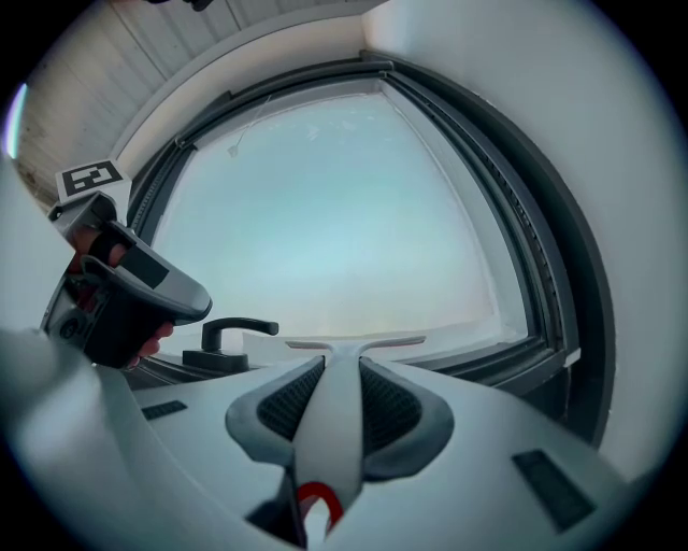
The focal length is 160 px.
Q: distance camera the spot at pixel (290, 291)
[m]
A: ~0.217 m
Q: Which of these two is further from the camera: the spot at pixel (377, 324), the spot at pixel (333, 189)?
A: The spot at pixel (333, 189)
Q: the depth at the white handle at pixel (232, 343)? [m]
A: ~0.185 m
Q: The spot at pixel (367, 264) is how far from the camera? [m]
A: ~0.211 m
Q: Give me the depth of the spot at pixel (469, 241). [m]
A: ~0.191 m
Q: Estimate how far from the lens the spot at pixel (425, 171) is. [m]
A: ~0.234 m
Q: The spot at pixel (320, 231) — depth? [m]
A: ~0.232 m
